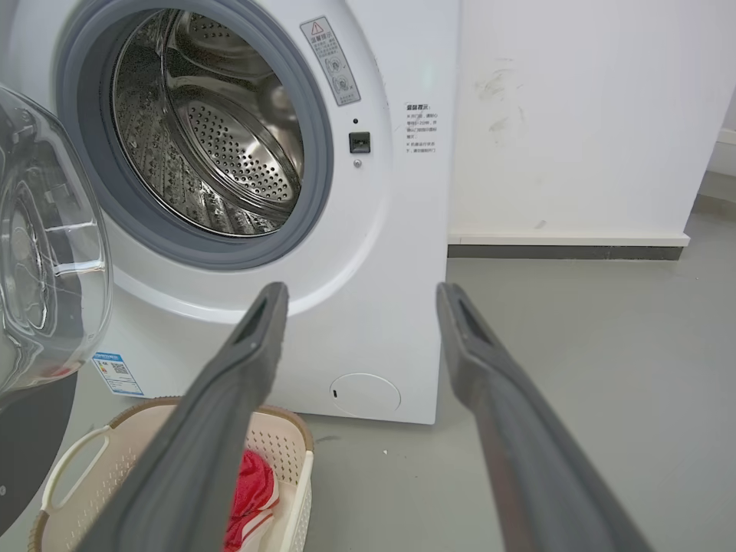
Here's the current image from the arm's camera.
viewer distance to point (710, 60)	80.2cm.
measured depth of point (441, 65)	34.7cm.
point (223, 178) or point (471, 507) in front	Point (471, 507).
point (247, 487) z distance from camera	52.1cm.
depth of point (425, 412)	62.7cm.
